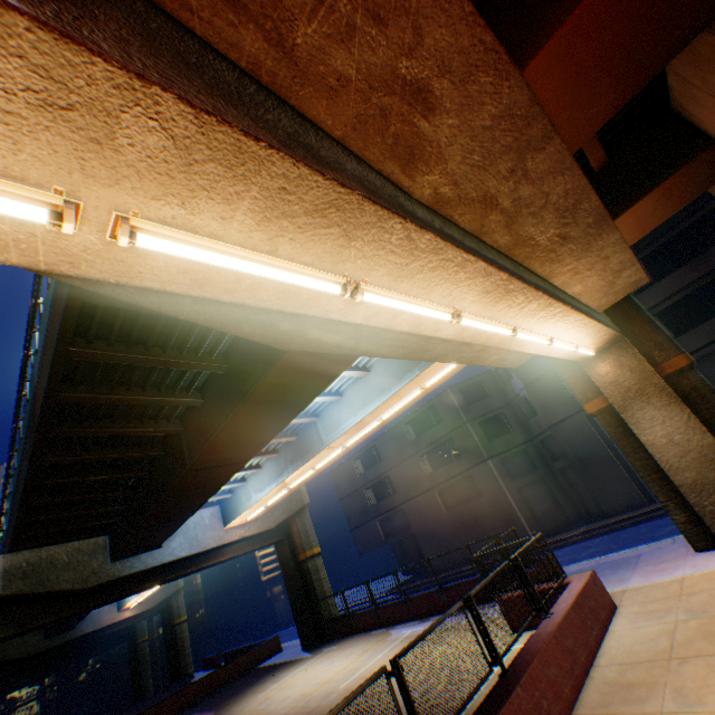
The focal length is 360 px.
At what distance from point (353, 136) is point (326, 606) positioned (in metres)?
25.5

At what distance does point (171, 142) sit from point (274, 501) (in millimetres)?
20143

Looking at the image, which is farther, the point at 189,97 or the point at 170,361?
the point at 170,361

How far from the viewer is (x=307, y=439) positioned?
15.5 m

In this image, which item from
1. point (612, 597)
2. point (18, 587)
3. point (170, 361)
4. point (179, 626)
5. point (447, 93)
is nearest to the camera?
point (447, 93)

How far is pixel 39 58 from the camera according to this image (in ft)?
5.44

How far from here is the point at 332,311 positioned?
4.23m

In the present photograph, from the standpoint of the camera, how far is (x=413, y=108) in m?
3.37

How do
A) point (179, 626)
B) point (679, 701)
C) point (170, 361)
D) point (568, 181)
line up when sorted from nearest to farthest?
point (568, 181), point (679, 701), point (170, 361), point (179, 626)

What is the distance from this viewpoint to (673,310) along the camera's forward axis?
1967 cm

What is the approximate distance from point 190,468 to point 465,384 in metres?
22.4

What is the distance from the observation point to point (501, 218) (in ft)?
16.5

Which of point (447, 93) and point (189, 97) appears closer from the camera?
point (189, 97)

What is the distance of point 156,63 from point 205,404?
30.4 feet

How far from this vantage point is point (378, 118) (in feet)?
11.1

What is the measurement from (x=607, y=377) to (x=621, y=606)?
6.42 meters

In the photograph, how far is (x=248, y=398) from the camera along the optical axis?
8492 millimetres

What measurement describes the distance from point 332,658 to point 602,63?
22125 millimetres

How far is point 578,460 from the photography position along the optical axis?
862 inches

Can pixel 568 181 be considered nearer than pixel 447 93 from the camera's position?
No

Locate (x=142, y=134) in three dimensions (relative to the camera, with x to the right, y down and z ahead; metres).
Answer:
(-1.24, -1.28, 2.06)

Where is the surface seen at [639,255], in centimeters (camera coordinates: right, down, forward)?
(1603, -581, 2031)

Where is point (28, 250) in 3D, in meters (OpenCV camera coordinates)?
(-2.16, -0.70, 2.35)
